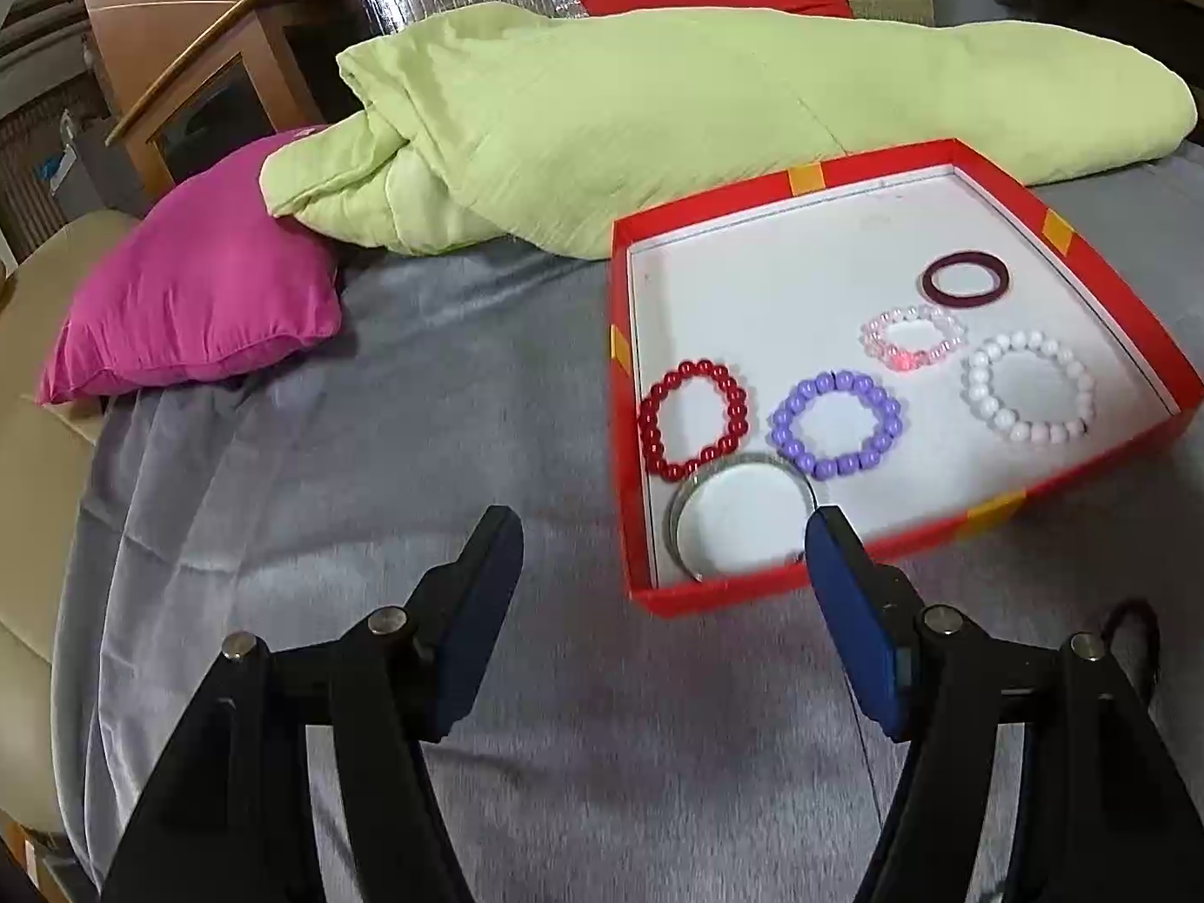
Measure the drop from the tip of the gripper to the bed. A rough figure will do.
8cm
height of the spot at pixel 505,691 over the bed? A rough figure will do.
0cm
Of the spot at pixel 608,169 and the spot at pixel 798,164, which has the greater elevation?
The spot at pixel 608,169
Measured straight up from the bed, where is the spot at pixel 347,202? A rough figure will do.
12cm
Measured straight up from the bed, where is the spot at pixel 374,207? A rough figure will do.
11cm
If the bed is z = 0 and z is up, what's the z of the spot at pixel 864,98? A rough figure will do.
8cm
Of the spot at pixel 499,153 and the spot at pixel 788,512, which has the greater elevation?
The spot at pixel 499,153
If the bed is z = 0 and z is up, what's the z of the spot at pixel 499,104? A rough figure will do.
14cm
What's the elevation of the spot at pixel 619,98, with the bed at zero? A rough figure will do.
12cm
